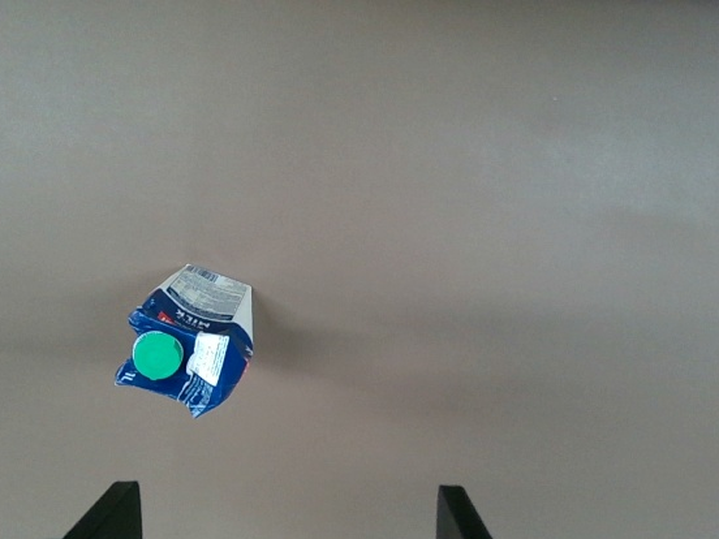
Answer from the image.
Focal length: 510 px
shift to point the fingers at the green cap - 10 cm to the left and 1 cm up
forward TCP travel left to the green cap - 18 cm
